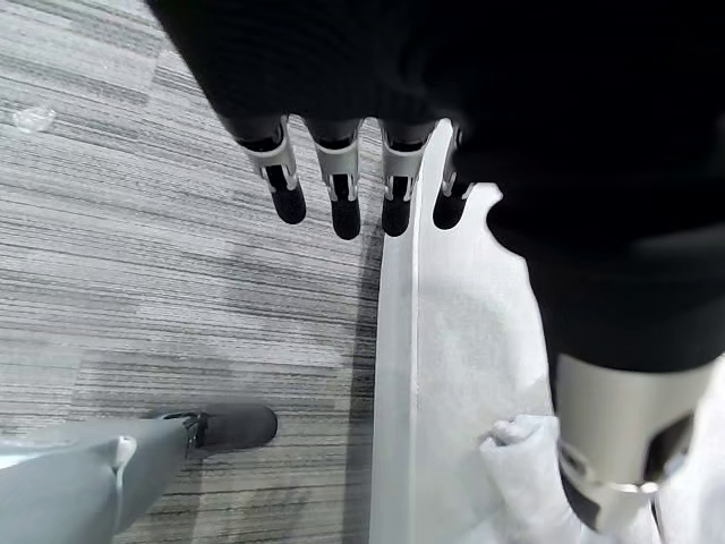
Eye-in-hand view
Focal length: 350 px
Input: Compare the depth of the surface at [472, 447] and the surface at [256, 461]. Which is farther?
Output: surface at [256, 461]
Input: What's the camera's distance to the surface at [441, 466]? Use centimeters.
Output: 30.9
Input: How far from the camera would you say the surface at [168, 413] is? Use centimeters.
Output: 49.3
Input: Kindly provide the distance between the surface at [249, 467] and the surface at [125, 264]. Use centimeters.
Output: 34.5
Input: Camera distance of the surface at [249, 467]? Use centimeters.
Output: 51.8
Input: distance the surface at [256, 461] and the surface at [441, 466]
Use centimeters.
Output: 32.7
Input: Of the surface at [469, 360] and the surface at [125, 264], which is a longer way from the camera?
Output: surface at [125, 264]
